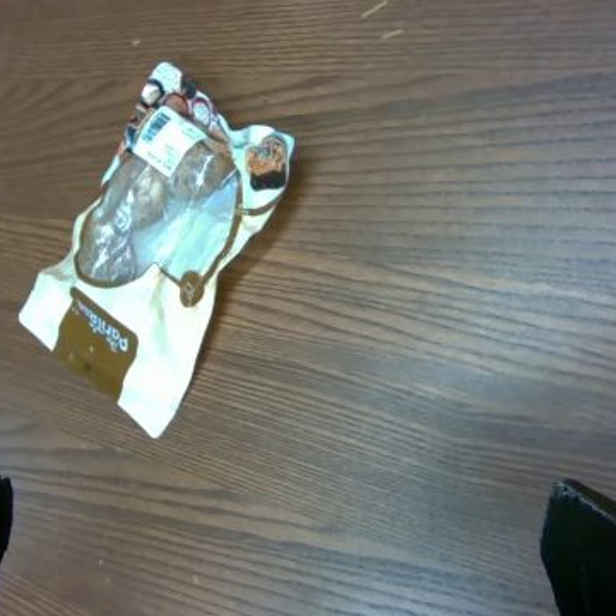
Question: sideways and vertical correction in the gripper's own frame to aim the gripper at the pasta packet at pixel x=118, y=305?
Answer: 11.1 centimetres left; 9.3 centimetres down

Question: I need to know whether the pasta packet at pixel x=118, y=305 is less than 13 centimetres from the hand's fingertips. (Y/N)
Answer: N

